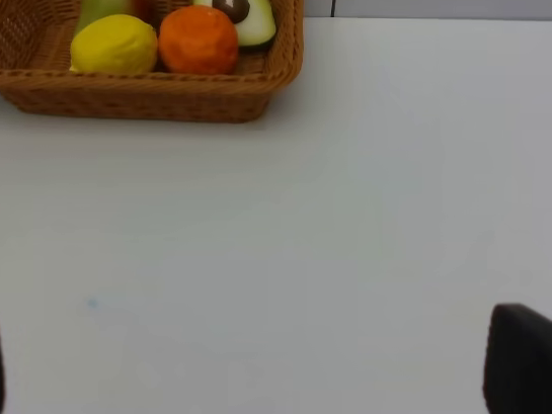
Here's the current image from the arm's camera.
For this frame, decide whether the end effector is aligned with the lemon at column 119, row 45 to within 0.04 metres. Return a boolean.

false

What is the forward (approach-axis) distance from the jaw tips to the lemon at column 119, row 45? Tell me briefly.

Around 0.43 metres to go.

